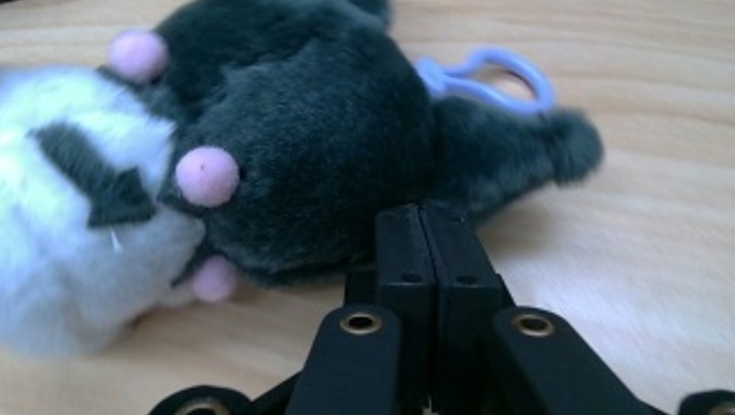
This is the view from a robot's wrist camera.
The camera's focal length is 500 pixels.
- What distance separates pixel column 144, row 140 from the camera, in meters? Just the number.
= 0.095
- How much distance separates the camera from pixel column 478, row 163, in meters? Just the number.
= 0.097
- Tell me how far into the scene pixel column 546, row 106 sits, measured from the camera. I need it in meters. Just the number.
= 0.144
